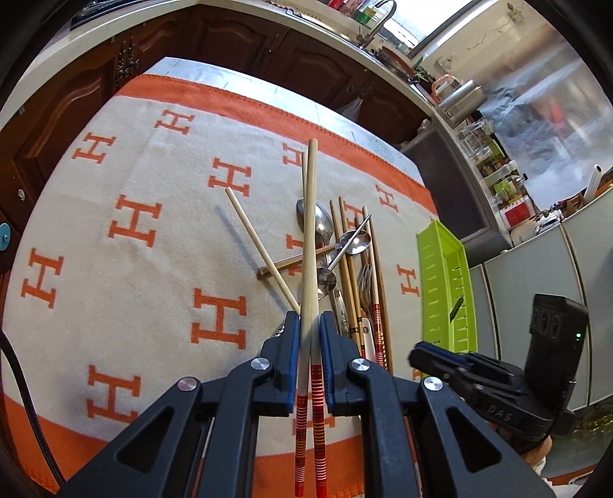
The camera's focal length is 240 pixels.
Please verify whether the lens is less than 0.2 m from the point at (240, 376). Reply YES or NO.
YES
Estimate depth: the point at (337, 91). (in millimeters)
Around 764 mm
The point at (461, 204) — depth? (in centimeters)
Around 70.2 cm
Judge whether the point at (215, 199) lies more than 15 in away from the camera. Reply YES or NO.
NO
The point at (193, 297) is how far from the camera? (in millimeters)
Around 173 mm
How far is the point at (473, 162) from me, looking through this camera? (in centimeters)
Around 78.9 cm
